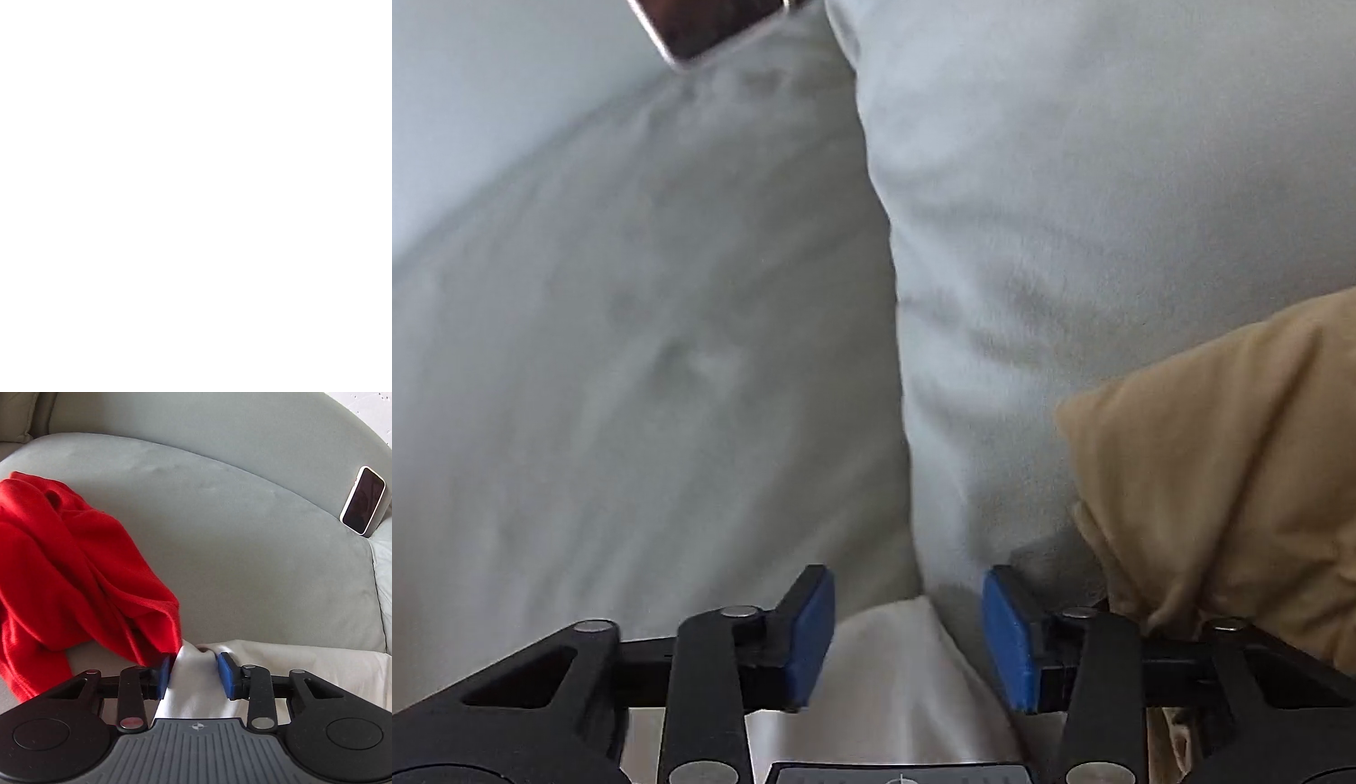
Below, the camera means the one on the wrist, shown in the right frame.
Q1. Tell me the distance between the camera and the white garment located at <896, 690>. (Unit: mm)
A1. Around 170 mm.

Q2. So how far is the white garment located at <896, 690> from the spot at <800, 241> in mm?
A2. Around 170 mm.

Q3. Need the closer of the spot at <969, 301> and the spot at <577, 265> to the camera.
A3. The spot at <969, 301>.

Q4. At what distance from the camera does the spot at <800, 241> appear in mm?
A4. Around 261 mm.

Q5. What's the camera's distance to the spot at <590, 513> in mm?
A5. Around 249 mm.

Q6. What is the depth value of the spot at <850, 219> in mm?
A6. Around 259 mm.

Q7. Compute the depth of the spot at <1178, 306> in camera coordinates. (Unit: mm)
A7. Around 137 mm.

